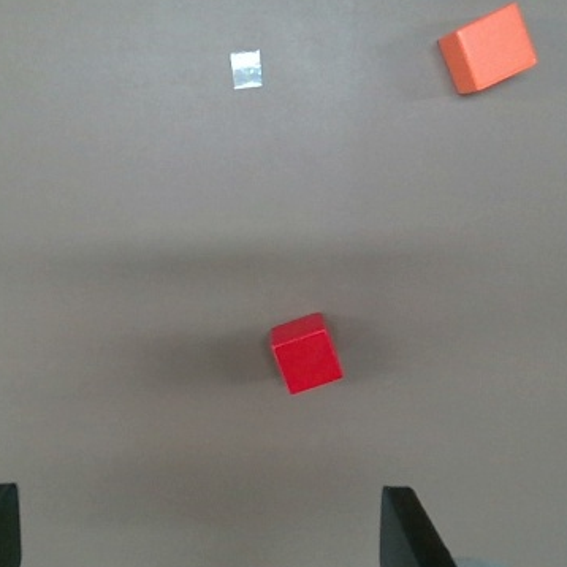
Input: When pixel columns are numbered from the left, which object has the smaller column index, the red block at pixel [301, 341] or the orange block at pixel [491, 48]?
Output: the red block
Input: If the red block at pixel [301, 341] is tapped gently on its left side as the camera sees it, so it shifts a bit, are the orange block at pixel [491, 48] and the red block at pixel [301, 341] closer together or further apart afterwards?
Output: closer together
